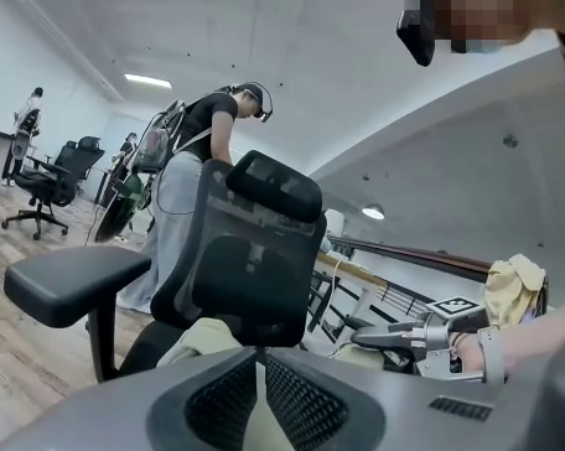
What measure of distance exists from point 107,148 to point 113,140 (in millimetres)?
250

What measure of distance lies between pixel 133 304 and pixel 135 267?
103.9 centimetres

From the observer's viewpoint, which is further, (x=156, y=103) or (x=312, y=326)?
(x=156, y=103)

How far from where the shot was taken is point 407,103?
1.47 m

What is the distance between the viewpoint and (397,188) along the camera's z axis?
13.705ft

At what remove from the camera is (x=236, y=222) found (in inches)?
23.40

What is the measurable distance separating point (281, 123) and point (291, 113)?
0.36m

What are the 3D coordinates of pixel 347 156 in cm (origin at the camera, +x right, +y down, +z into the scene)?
(88.6, -95.1, 250.3)

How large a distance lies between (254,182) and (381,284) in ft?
2.60

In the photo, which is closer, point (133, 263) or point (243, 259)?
point (133, 263)

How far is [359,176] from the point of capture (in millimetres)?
4637

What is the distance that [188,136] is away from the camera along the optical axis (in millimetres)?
873

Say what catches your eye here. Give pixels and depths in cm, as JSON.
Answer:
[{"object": "person", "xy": [200, 143], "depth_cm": 87.4}]

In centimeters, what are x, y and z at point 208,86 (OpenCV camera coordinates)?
(-158.8, -324.6, 370.2)

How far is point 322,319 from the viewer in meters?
1.42

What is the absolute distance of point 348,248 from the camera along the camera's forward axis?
159.7 centimetres

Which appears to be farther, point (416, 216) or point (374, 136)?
point (416, 216)

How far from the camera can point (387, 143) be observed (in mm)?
1856
